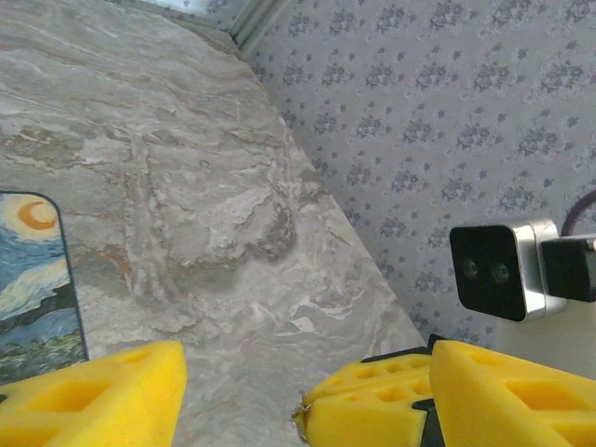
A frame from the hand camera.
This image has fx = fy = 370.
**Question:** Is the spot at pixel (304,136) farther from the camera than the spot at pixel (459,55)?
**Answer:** yes

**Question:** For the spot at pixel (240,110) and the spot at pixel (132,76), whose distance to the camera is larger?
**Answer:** the spot at pixel (240,110)

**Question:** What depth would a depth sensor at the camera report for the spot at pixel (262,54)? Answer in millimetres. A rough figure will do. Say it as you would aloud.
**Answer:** seven hundred twelve millimetres

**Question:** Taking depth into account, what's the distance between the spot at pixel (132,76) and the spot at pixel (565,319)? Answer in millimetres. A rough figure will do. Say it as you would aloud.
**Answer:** four hundred ninety-two millimetres

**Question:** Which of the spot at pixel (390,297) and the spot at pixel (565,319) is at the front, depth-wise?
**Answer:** the spot at pixel (565,319)

